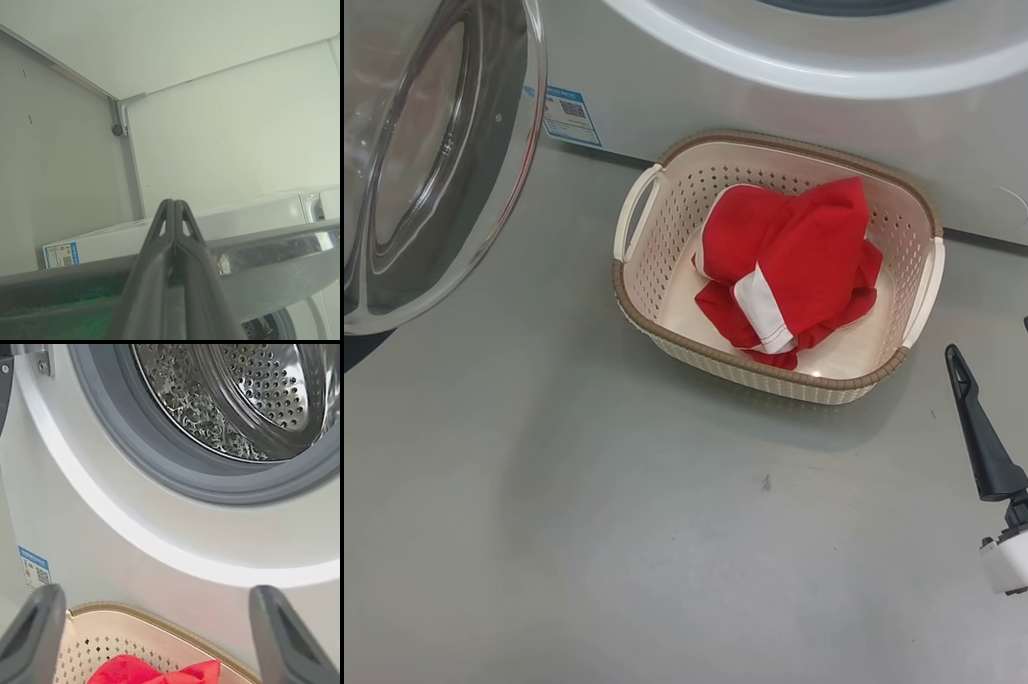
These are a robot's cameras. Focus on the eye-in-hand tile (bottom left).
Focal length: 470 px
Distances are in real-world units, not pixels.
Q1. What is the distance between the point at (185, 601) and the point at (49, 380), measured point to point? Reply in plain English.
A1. Straight-line distance, the point at (185, 601) to the point at (49, 380): 27.4 centimeters.

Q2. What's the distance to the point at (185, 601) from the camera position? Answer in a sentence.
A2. The distance between the lens and the point at (185, 601) is 49.2 centimeters.

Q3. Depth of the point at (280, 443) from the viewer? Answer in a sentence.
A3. The camera is separated from the point at (280, 443) by 73.6 centimeters.

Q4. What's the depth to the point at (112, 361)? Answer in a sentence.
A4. Measured from the camera, the point at (112, 361) is 51.2 centimeters away.

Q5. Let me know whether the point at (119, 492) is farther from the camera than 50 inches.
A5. No

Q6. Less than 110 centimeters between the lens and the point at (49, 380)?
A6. Yes

